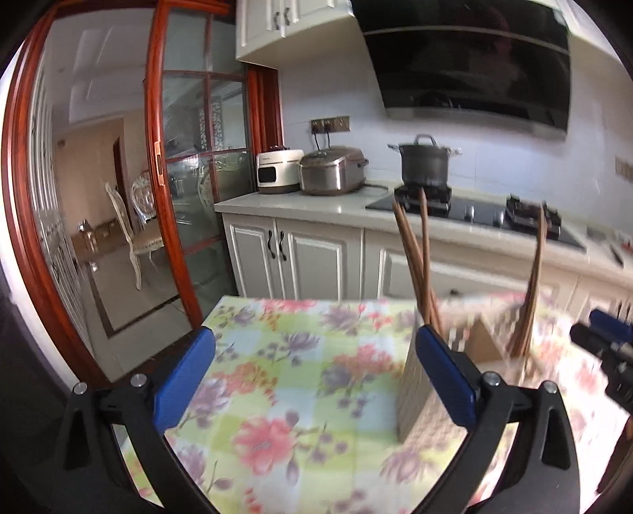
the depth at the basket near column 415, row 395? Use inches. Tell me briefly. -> From the lens, the basket near column 415, row 395 is about 7 inches away.
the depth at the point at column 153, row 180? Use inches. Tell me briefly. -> From the lens, the point at column 153, row 180 is about 37 inches away.
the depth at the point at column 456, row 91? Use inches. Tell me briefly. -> From the lens, the point at column 456, row 91 is about 28 inches away.
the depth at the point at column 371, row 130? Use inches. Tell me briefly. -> From the lens, the point at column 371, row 130 is about 45 inches away.
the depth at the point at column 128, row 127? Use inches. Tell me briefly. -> From the lens, the point at column 128, row 127 is about 115 inches away.
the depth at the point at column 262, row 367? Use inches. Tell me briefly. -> From the lens, the point at column 262, row 367 is about 13 inches away.
